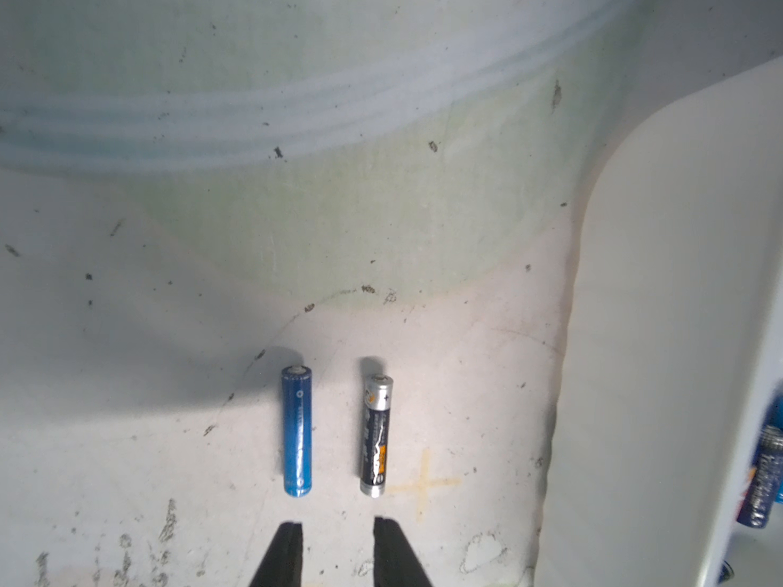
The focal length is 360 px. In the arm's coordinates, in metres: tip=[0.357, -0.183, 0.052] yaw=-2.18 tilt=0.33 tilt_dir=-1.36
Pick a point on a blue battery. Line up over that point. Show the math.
Blue battery: pixel (297, 432)
Where the gripper would land: (315, 438)
Gap right in the picture ≈ -0.007 m
Gap up in the picture ≈ 0.007 m
Picture right, in the arm's axes = (cos(yaw), sin(yaw)) = (cos(-2.18), sin(-2.18)) = (-0.572, -0.820)
Picture up, in the arm's axes = (-sin(yaw), cos(yaw)) = (0.820, -0.572)
Move = gap right · picture right + gap up · picture up = -0.007 · (-0.572, -0.820) + 0.007 · (0.820, -0.572) = (0.010, 0.002) m
Target = tip + move = (0.357, -0.183) + (0.010, 0.002) = (0.367, -0.181) m
Distance to move = √(0.010² + 0.002²) = 0.010 m
Already lined up (within 0.02 m)? 0.010 < 0.02, so yes
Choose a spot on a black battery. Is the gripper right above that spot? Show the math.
Black battery: pixel (377, 434)
Where the gripper would land: (315, 438)
Gap right in the picture ≈ 0.021 m
Gap up in the picture ≈ 0.003 m
Picture right, in the arm's axes = (cos(yaw), sin(yaw)) = (cos(-2.18), sin(-2.18)) = (-0.572, -0.820)
Picture up, in the arm's axes = (-sin(yaw), cos(yaw)) = (0.820, -0.572)
Move = gap right · picture right + gap up · picture up = 0.021 · (-0.572, -0.820) + 0.003 · (0.820, -0.572) = (-0.010, -0.019) m
Target = tip + move = (0.357, -0.183) + (-0.010, -0.019) = (0.347, -0.202) m
Distance to move = √((-0.010)² + (-0.019)²) = 0.021 m
Lined up (within 0.02 m)? 0.021 ≥ 0.02, so no
